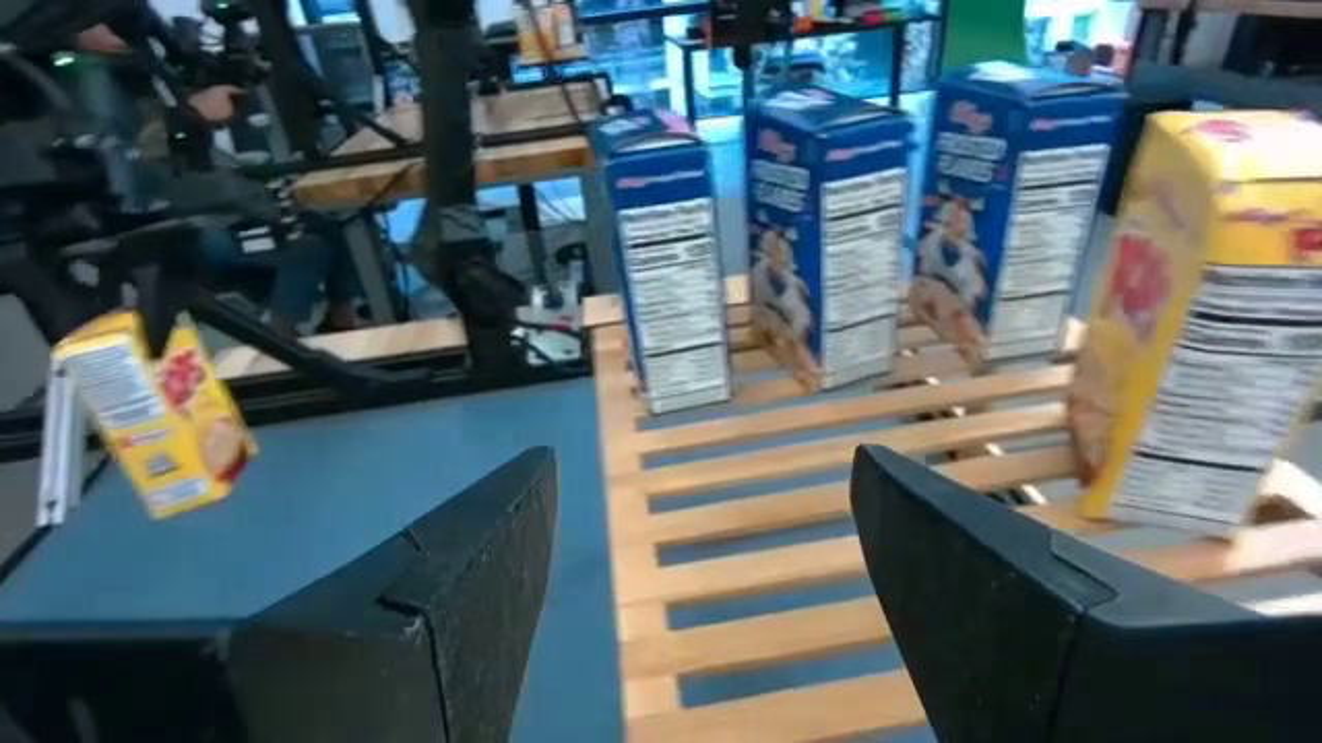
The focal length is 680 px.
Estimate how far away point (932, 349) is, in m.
0.340
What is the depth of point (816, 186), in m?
0.264
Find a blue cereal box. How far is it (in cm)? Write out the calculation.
Pixel: (649, 151)
Opposite edges: (620, 267), (717, 248)
Apparent size = √((717 − 620)² + (267 − 248)²) = 99 px
Physical size ≈ 4.0 cm
Distance = focal length × physical size ÷ apparent size = 680 × 4.0 ÷ 99 = 27.5 cm
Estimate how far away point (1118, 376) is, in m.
0.220
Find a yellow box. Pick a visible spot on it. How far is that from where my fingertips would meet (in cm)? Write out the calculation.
Where the fingertips would meet: pixel (717, 487), depth ≈ 10.9 cm
Yellow box: pixel (180, 444), depth ≈ 41.7 cm
Ahead = object depth − fingertip depth = 41.7 − 10.9 = 30.8 cm
Right of the fingertips ≈ -30.5 cm
Down from the fingertips ≈ 2.7 cm
Straight-line distance = √(ahead² + right² + down²) = √(30.8² + (-30.5)² + 2.7²) = 43.4 cm
